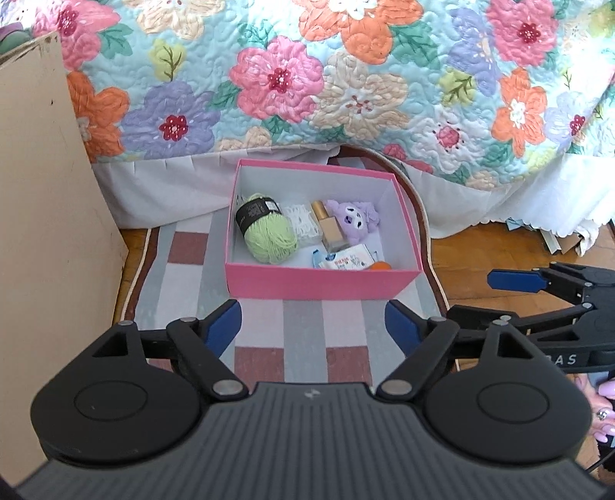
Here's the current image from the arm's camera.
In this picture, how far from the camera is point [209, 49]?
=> ~34.6 cm
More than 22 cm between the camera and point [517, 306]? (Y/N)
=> Y
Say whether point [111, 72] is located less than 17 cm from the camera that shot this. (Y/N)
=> N
